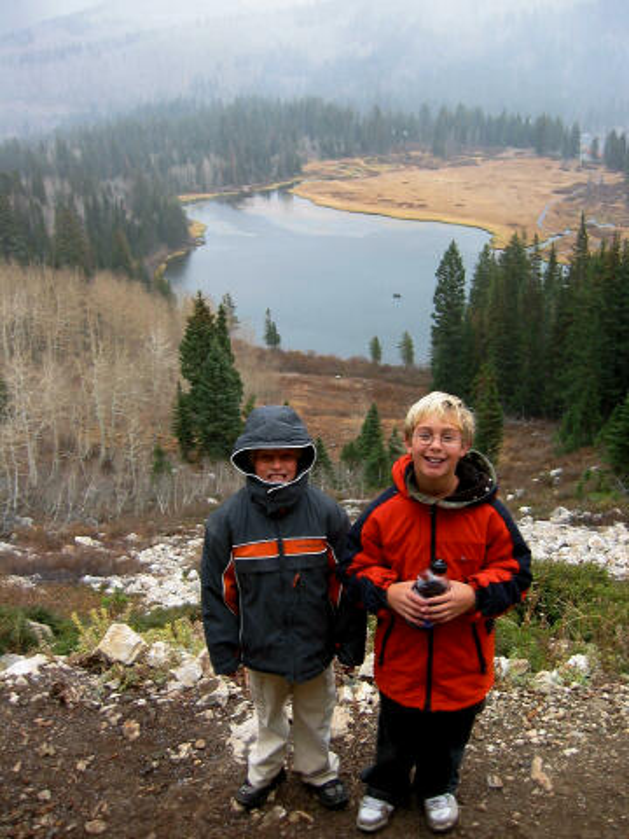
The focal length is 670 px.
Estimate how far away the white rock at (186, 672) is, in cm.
552.3
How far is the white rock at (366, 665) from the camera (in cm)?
563.1
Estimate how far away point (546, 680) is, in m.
5.375
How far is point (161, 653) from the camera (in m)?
5.906
